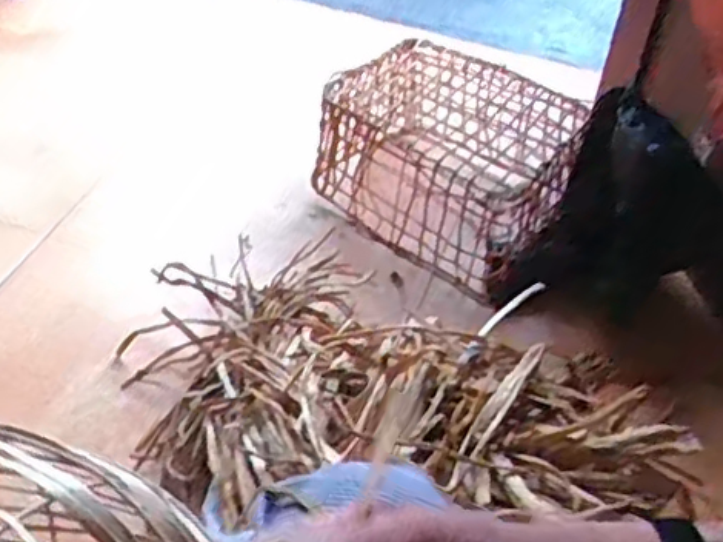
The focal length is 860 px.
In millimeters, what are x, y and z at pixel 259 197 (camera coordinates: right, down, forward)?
(-170, -121, 1431)

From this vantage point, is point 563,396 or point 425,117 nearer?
point 563,396

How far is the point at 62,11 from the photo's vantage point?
167.9 centimetres

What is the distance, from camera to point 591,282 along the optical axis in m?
1.50

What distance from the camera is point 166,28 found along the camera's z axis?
167.8cm

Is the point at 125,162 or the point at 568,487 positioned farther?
the point at 125,162

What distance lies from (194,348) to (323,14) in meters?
0.85

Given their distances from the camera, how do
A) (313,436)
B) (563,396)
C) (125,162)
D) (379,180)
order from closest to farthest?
(313,436) < (563,396) < (379,180) < (125,162)

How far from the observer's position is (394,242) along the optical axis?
1.38 meters

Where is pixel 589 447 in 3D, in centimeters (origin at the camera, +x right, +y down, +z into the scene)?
(25.2, 19.5, 95.1)

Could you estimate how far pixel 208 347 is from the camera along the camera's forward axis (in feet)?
3.91

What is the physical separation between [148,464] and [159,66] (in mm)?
857

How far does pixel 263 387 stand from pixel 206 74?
34.79 inches

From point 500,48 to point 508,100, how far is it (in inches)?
19.55

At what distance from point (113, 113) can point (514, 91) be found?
29.12 inches

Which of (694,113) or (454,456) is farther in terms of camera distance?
(694,113)

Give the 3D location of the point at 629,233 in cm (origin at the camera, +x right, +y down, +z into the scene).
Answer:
(44.3, -6.2, 141.3)

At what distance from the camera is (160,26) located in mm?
1671

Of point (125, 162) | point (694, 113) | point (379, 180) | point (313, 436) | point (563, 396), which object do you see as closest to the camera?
point (313, 436)

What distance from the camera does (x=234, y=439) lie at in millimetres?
963

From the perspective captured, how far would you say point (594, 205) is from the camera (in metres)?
1.35

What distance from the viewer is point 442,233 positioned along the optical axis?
130.2 centimetres

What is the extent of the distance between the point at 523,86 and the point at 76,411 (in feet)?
2.73
